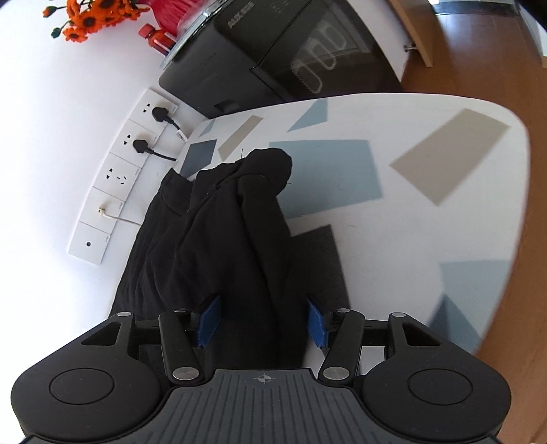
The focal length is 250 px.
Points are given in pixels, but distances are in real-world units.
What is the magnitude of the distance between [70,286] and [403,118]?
70.4 centimetres

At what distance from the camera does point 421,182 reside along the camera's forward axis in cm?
13.7

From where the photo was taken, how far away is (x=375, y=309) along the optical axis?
0.133 m

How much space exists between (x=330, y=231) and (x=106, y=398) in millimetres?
167

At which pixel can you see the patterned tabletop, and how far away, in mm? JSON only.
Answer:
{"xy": [427, 222], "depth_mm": 127}

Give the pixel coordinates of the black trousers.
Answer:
(236, 225)

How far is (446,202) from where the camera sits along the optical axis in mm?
121

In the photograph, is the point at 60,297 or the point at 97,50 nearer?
the point at 97,50

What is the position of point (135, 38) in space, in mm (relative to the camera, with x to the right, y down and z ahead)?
(-280, -444, 388)

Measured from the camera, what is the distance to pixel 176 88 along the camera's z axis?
42.4 centimetres

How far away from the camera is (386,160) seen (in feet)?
0.534

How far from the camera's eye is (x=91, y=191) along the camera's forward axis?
46.5cm

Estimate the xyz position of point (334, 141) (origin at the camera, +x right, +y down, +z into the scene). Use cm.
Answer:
(6.5, -8.5, 20.9)

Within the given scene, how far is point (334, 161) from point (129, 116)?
475 millimetres

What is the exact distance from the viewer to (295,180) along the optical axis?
22.9cm

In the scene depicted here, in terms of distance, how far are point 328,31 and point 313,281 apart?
0.403 metres

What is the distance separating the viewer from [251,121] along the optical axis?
0.341 meters

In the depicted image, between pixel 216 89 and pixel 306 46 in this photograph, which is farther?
pixel 216 89

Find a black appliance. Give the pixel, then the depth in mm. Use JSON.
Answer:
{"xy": [291, 58], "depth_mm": 293}

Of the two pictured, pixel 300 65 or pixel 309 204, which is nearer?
pixel 309 204
